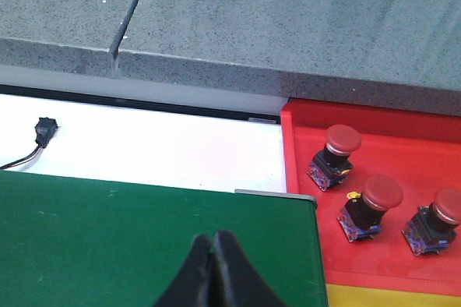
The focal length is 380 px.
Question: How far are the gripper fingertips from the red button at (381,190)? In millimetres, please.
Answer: 293

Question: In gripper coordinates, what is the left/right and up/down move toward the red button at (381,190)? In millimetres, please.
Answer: right 162, down 85

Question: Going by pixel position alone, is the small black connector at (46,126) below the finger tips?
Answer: no

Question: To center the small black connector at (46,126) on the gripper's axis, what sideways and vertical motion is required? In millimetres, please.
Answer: left 205, down 59

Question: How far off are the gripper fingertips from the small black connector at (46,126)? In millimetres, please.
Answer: 423

